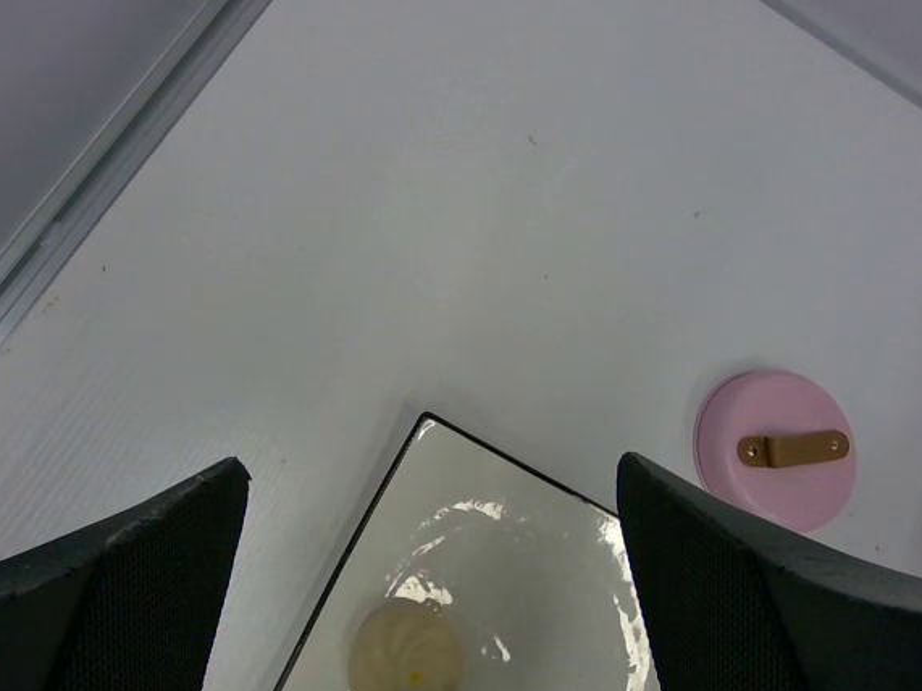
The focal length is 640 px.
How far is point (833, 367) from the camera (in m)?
0.45
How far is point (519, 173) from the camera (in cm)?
42.6
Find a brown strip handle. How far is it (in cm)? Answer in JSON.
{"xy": [822, 444], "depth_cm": 40.0}
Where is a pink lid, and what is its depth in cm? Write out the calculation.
Location: (801, 499)
Opposite edges: (701, 413), (855, 477)
Size in the image = √((855 - 701)² + (477 - 413)²) = 167 px
Actual size ≈ 10.8 cm
Depth = focal length · actual size / size in the image = 640 · 10.8 / 167 = 41.4 cm
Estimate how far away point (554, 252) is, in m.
0.42
